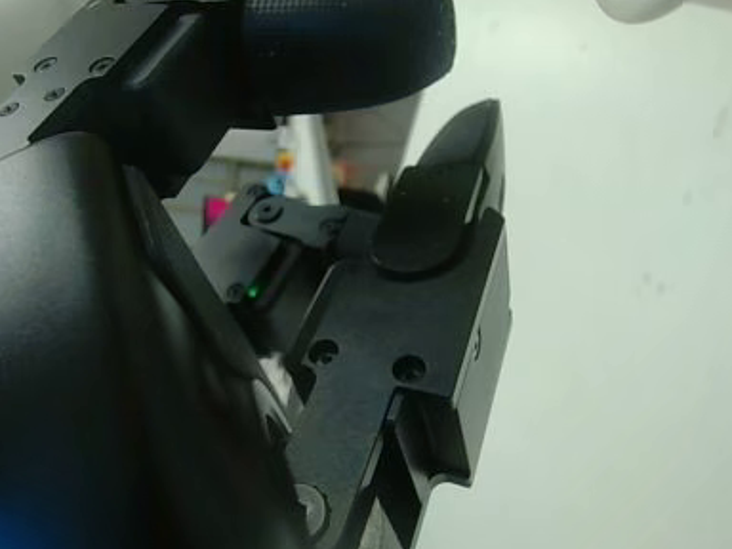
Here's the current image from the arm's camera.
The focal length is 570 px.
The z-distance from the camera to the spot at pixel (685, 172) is 26 centimetres.
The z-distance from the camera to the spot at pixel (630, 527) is 27 centimetres.
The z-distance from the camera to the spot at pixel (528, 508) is 36 centimetres.
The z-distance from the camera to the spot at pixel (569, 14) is 36 centimetres.
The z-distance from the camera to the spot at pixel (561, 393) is 34 centimetres.
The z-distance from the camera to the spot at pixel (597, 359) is 31 centimetres.
